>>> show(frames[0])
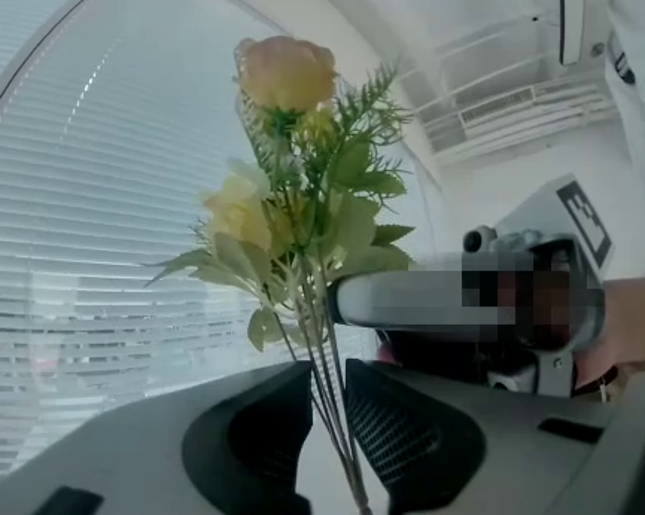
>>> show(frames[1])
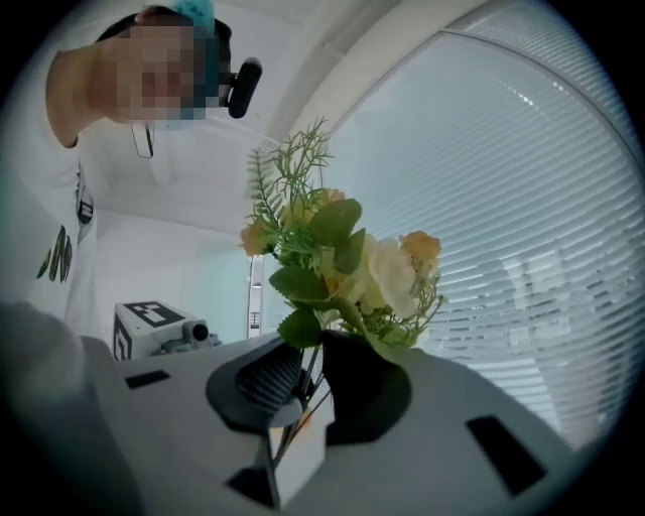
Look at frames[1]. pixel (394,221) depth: 47.6 cm
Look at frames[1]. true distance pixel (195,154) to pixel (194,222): 116.3 cm
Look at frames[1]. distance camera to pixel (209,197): 249.3 cm
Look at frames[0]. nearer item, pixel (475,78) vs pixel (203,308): pixel (203,308)
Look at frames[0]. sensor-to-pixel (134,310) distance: 32.8 cm
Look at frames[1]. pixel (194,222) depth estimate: 221.9 cm
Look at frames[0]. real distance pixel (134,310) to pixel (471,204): 354.6 cm
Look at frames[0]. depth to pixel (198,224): 44.6 cm
